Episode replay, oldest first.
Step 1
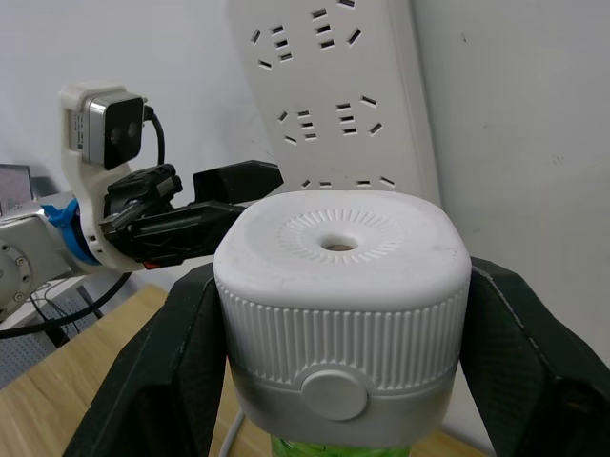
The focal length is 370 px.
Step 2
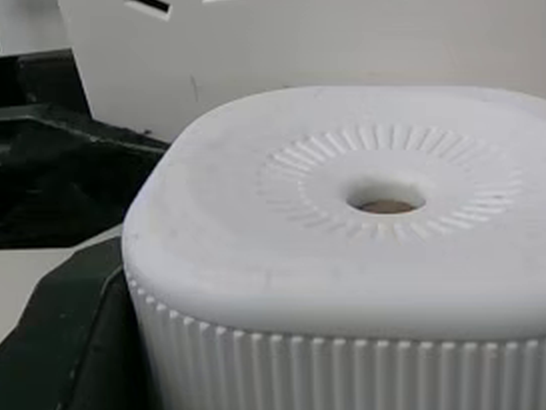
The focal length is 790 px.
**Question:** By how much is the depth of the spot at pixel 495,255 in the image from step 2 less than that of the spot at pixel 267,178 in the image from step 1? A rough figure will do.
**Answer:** 19 cm

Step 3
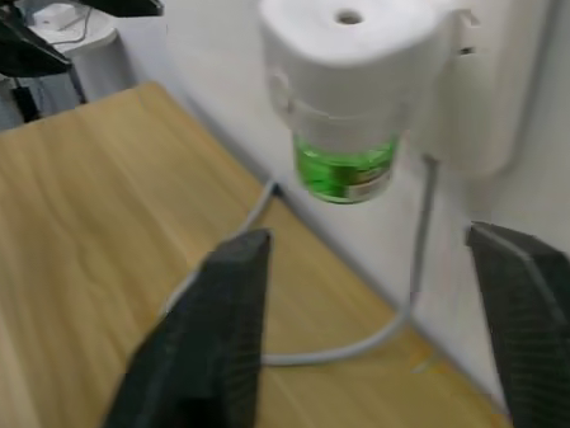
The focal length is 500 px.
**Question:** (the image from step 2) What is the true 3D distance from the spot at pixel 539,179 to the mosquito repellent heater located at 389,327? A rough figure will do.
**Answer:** approximately 3 cm

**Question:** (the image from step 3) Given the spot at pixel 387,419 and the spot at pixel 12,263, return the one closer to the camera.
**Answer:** the spot at pixel 387,419

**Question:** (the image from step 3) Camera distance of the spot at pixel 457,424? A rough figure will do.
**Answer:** approximately 36 cm

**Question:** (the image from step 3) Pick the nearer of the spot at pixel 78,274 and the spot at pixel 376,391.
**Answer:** the spot at pixel 376,391

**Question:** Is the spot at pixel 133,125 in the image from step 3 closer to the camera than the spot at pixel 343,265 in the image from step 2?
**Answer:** no

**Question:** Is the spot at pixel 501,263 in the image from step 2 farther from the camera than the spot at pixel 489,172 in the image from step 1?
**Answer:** no

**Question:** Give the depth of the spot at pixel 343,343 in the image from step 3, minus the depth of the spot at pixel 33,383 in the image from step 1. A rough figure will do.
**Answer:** -14 cm

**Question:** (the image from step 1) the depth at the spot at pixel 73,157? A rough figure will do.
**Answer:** approximately 21 cm

